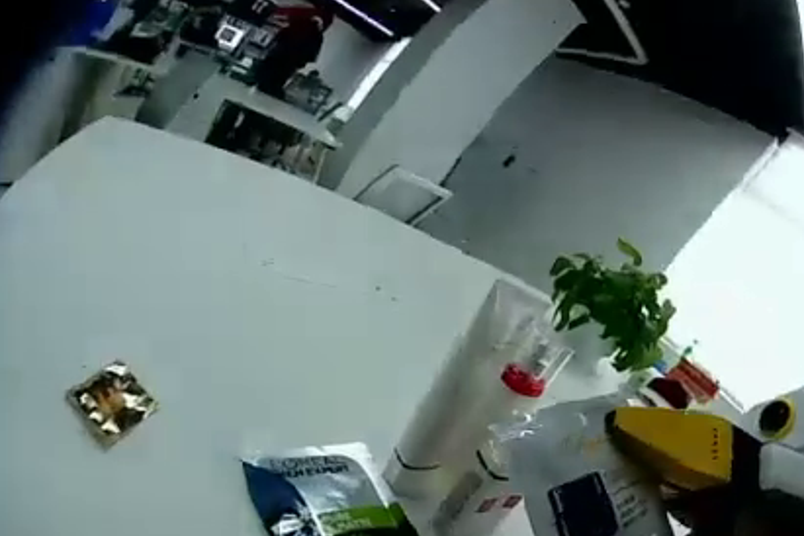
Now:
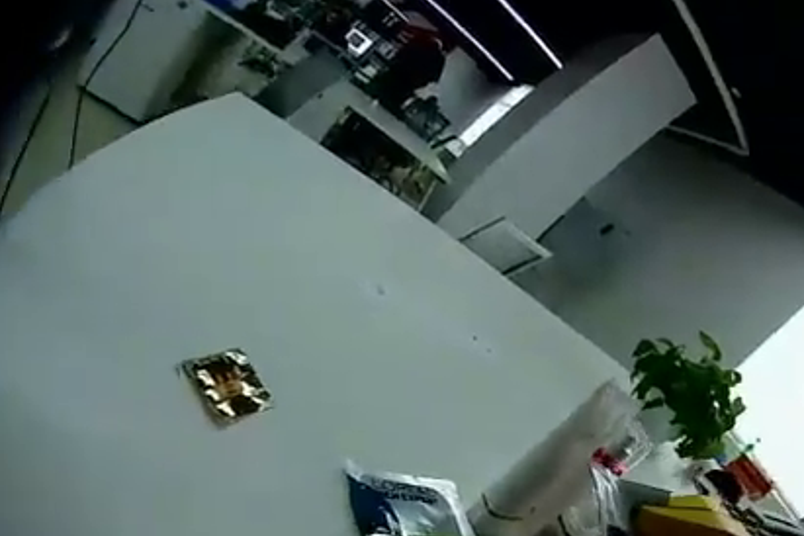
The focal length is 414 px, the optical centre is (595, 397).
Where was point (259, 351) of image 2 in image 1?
[139, 357]
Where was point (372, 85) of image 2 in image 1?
[250, 74]
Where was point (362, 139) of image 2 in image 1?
[249, 129]
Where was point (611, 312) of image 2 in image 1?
[522, 240]
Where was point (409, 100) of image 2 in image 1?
[290, 79]
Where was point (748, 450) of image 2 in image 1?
[687, 354]
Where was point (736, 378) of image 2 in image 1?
[661, 280]
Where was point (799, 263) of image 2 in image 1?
[711, 161]
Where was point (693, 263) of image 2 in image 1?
[601, 177]
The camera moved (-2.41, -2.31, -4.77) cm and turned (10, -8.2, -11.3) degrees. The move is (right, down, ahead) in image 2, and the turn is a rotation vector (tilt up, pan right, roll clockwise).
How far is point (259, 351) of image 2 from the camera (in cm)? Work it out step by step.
In image 1: (139, 357)
Lens distortion: too large to triangulate
Depth by eye ≈ 26.5 cm
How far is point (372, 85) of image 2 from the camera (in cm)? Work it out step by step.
In image 1: (250, 74)
Lens distortion: too large to triangulate
Depth by eye ≈ 269.6 cm
